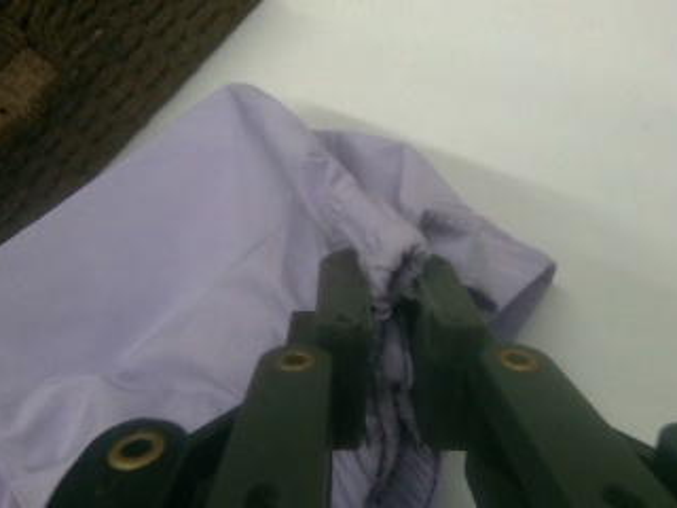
Q: How far off is the point at 15,229 from whoever took this picture?
A: I'd say 291mm.
Q: Compute the depth of the point at 45,437 in camera coordinates.
A: 135mm from the camera.
Q: Checking: how far is the point at 66,140 from my camera right now?
A: About 288mm.
Q: Estimate the camera's range to the point at 606,295.
A: 165mm.
